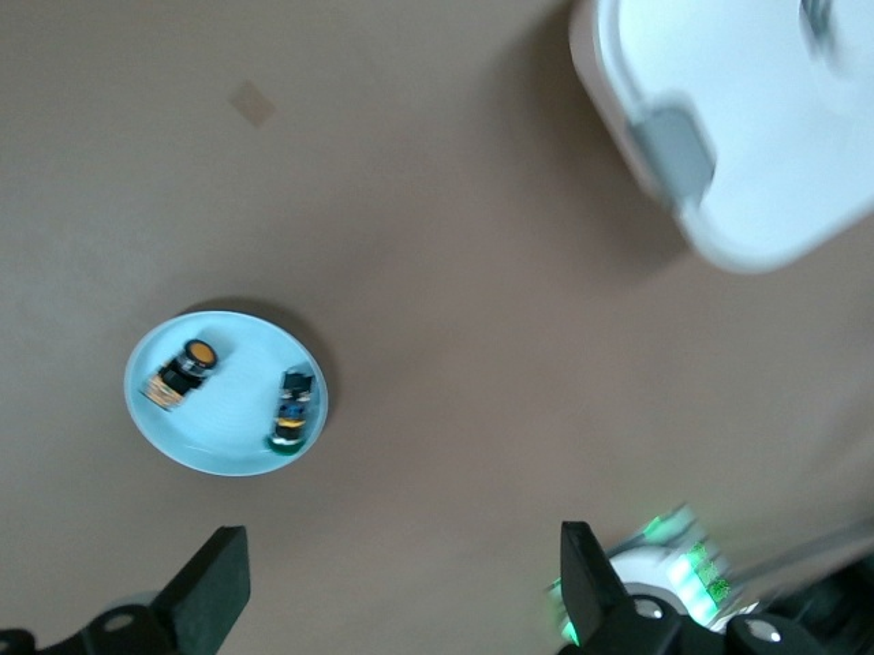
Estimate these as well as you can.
[request] How far must the end effector move forward until its tips are level with the pale blue round plate near (216,433)?
[A] 376 millimeters
[B] 217 millimeters
[reply] A
[request] The pale blue round plate near (216,433), relative to the gripper: left side or right side?
[A] left
[B] right
[reply] A
